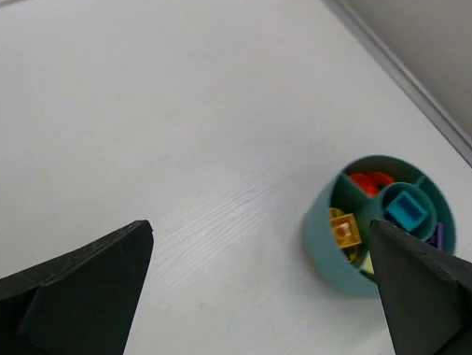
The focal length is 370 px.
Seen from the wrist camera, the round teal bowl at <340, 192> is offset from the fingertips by 8 centimeters right.
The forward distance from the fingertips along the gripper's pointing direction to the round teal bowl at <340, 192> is 17 centimeters.
